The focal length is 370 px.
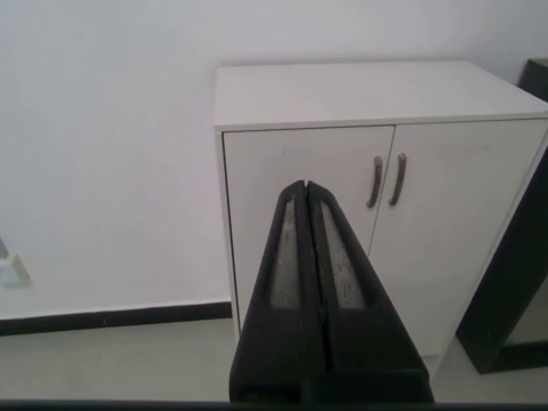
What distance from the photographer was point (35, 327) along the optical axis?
1.262 metres

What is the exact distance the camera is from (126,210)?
3.404 feet

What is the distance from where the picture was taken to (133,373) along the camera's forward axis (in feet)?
3.888

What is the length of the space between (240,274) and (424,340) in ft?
1.943

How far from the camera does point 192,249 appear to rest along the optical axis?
1.146 m

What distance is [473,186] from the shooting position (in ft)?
2.343

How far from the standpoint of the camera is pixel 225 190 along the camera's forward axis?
619mm

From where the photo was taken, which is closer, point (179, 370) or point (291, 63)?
point (291, 63)

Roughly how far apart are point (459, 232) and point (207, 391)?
34.19 inches

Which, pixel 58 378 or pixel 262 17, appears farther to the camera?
pixel 58 378

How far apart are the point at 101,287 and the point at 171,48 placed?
2.598 ft

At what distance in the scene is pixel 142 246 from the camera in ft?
3.670

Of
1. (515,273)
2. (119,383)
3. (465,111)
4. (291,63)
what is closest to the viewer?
(465,111)

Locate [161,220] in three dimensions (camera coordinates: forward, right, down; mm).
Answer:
(1070, -321, 43)

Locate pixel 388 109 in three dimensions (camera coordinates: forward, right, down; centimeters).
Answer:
(63.0, 19.3, -16.3)

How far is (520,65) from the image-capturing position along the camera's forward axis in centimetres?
92.1

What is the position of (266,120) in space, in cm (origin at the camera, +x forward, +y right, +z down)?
(57.9, -1.1, -13.2)

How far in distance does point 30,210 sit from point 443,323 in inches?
45.00

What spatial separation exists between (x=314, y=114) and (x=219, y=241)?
2.074 ft

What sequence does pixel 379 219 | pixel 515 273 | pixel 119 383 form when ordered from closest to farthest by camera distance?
pixel 379 219, pixel 515 273, pixel 119 383

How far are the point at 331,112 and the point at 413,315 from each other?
1.980 ft

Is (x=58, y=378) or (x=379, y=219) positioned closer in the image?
(x=379, y=219)

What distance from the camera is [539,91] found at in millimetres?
872
